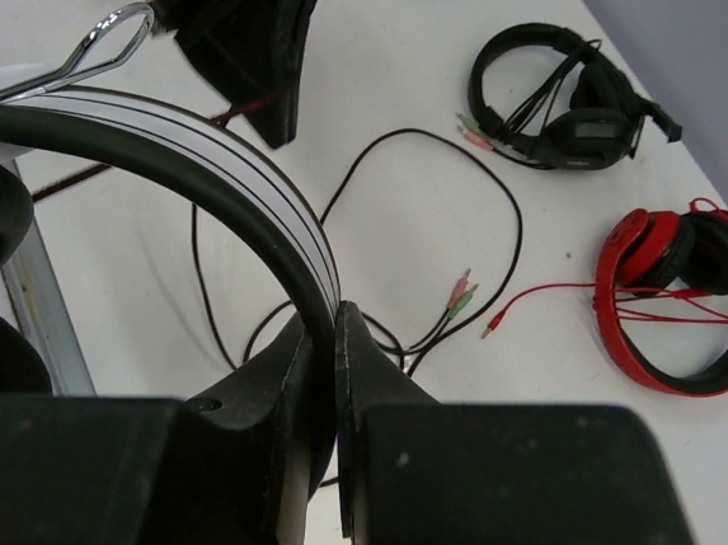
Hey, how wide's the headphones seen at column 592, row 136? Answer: 5.4 inches
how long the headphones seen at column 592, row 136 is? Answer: 7.7 inches
